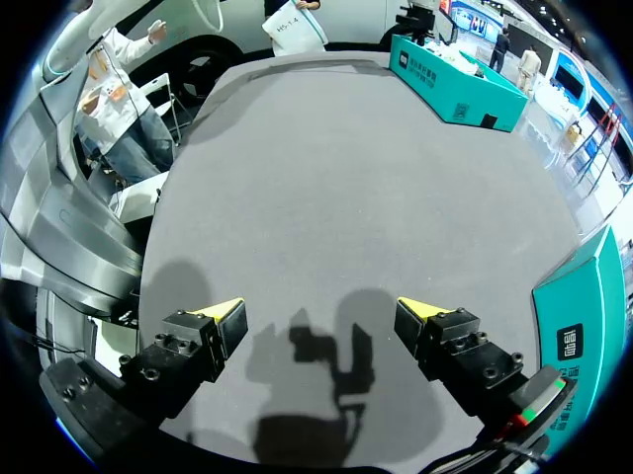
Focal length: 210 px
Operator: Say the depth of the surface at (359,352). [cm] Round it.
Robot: 19 centimetres
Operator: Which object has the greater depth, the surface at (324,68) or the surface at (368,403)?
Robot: the surface at (324,68)
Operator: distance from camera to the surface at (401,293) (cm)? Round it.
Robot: 22 centimetres
